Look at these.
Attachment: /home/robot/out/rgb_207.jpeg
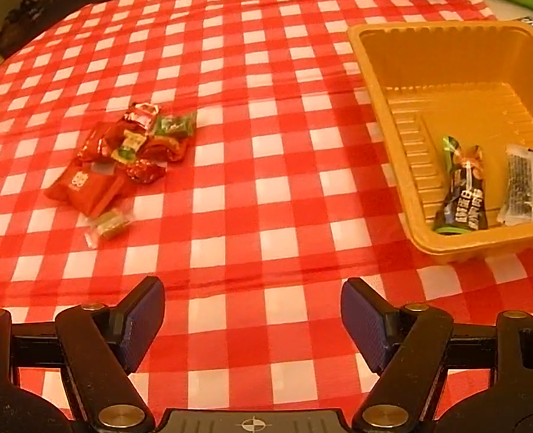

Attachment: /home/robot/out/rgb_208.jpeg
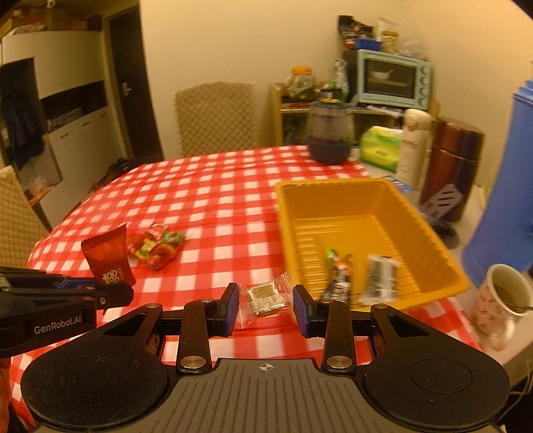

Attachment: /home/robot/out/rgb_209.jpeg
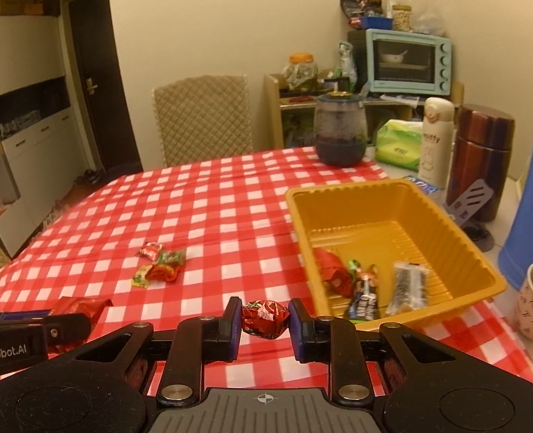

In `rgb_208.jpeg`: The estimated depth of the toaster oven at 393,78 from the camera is 1.030 metres.
